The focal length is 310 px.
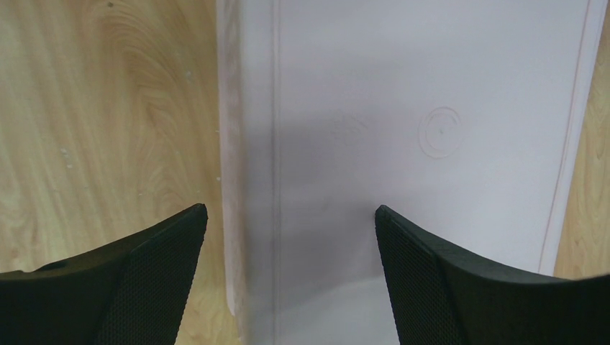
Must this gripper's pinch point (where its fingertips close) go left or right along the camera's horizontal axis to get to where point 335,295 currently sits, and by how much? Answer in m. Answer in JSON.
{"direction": "right", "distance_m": 0.022}

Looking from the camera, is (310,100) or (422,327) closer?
(422,327)

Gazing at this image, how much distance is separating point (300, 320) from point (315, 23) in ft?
0.44

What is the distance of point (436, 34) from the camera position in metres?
0.14

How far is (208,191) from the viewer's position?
20.9cm

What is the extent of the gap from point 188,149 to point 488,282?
18.3 cm

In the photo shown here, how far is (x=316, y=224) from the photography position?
0.14 m

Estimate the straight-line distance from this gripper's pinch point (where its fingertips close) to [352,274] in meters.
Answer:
0.04

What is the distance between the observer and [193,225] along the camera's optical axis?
132mm

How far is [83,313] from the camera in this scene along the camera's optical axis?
6.7 cm

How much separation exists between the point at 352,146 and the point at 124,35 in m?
0.15

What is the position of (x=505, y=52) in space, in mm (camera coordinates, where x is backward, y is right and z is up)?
(-153, 102, 59)

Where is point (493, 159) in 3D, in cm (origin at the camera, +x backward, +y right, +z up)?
(-16.5, 10.3, 0.6)

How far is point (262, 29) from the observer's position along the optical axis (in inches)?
4.60

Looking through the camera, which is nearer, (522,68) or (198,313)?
(522,68)

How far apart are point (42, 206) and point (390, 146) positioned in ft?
0.68

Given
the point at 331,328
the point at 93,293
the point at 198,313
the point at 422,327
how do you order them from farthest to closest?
1. the point at 198,313
2. the point at 331,328
3. the point at 422,327
4. the point at 93,293

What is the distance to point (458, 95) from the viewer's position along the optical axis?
0.15 metres

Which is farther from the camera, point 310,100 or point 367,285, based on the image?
point 367,285

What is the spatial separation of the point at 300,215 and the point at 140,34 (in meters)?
0.14

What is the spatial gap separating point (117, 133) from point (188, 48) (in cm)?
6.8

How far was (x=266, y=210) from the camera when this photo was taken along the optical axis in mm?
130

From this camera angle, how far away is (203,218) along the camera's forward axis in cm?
14.6

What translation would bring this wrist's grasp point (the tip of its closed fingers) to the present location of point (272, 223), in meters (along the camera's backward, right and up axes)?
(0.017, -0.007, -0.003)

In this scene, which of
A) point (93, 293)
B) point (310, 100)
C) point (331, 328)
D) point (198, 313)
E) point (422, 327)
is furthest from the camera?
point (198, 313)

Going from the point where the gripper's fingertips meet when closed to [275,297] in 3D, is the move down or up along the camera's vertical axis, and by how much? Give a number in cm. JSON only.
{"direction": "down", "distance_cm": 3.8}

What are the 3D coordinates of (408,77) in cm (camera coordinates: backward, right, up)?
(-13.9, 4.8, 4.2)
